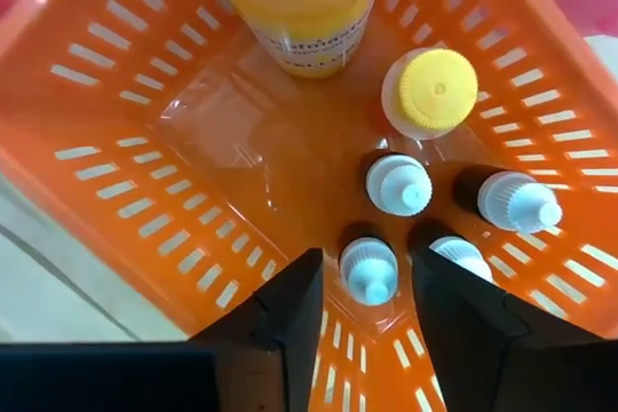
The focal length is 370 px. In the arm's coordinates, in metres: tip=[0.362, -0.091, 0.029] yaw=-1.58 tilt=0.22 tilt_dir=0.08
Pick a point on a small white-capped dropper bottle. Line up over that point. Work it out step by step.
Small white-capped dropper bottle: at (369, 272)
Spot straight below the gripper: (375, 267)
Offset right in the picture ≈ -0.002 m
Offset up in the picture ≈ 0.000 m
Picture right, in the arm's axes = (cos(yaw), sin(yaw)) = (cos(-1.58), sin(-1.58)) = (-0.009, -1.000)
Picture up, in the arm's axes = (-sin(yaw), cos(yaw)) = (1.000, -0.009)
Move = offset right × picture right + offset up × picture up = -0.002 × (-0.009, -1.000) + 0.000 × (1.000, -0.009) = (0.000, 0.002) m
New position = tip + move = (0.362, -0.091) + (0.000, 0.002) = (0.362, -0.089) m
Length of the move = √(0.000² + 0.002²) = 0.002 m
Lined up to begin with (within 0.02 m)? 0.002 < 0.02, so yes
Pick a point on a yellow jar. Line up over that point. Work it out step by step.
Yellow jar: at (301, 29)
Spot straight below the gripper: (375, 267)
Offset right in the picture ≈ -0.018 m
Offset up in the picture ≈ 0.057 m
Picture right, in the arm's axes = (cos(yaw), sin(yaw)) = (cos(-1.58), sin(-1.58)) = (-0.009, -1.000)
Picture up, in the arm's axes = (-sin(yaw), cos(yaw)) = (1.000, -0.009)
Move = offset right × picture right + offset up × picture up = -0.018 × (-0.009, -1.000) + 0.057 × (1.000, -0.009) = (0.057, 0.017) m
New position = tip + move = (0.362, -0.091) + (0.057, 0.017) = (0.419, -0.074) m
Length of the move = √(0.057² + 0.017²) = 0.059 m
Lined up to begin with (within 0.02 m)? 0.059 ≥ 0.02, so no
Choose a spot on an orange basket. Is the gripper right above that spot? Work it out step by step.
Orange basket: at (148, 139)
Spot straight below the gripper: (375, 267)
Offset right in the picture ≈ -0.078 m
Offset up in the picture ≈ 0.038 m
Picture right, in the arm's axes = (cos(yaw), sin(yaw)) = (cos(-1.58), sin(-1.58)) = (-0.009, -1.000)
Picture up, in the arm's axes = (-sin(yaw), cos(yaw)) = (1.000, -0.009)
Move = offset right × picture right + offset up × picture up = -0.078 × (-0.009, -1.000) + 0.038 × (1.000, -0.009) = (0.039, 0.078) m
New position = tip + move = (0.362, -0.091) + (0.039, 0.078) = (0.401, -0.013) m
Length of the move = √(0.039² + 0.078²) = 0.087 m
Lined up (within 0.02 m)? 0.087 ≥ 0.02, so no
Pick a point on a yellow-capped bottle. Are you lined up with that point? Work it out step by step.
Yellow-capped bottle: at (432, 90)
Spot straight below the gripper: (375, 267)
Offset right in the picture ≈ 0.009 m
Offset up in the picture ≈ 0.045 m
Picture right, in the arm's axes = (cos(yaw), sin(yaw)) = (cos(-1.58), sin(-1.58)) = (-0.009, -1.000)
Picture up, in the arm's axes = (-sin(yaw), cos(yaw)) = (1.000, -0.009)
Move = offset right × picture right + offset up × picture up = 0.009 × (-0.009, -1.000) + 0.045 × (1.000, -0.009) = (0.045, -0.009) m
New position = tip + move = (0.362, -0.091) + (0.045, -0.009) = (0.407, -0.100) m
Length of the move = √(0.045² + (-0.009)²) = 0.046 m
Lined up (within 0.02 m)? 0.046 ≥ 0.02, so no
